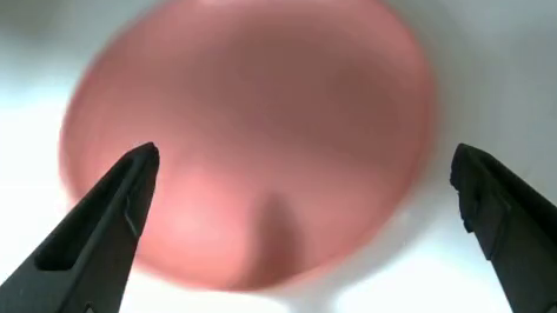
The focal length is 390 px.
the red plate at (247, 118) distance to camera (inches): 7
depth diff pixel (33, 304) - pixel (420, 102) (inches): -4
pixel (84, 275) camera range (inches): 3
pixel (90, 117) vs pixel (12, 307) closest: pixel (12, 307)
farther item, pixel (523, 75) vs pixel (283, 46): pixel (283, 46)
